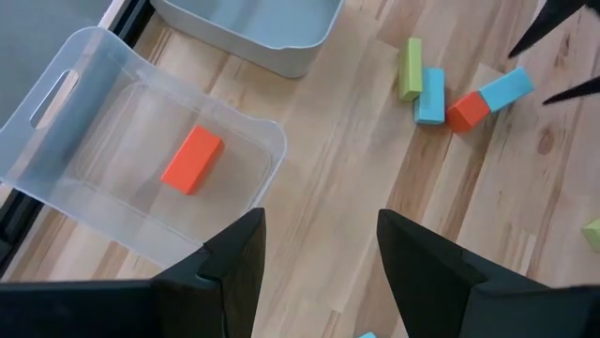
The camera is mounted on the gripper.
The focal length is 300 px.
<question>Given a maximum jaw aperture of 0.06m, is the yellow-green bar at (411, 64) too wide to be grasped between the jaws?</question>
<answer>No.</answer>
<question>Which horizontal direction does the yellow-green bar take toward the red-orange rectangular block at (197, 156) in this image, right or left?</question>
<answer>left</answer>
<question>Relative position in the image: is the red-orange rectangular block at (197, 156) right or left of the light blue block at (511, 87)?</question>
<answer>left</answer>
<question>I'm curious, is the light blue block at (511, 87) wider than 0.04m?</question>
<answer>No.</answer>
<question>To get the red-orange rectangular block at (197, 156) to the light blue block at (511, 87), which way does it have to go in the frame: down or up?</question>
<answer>up</answer>
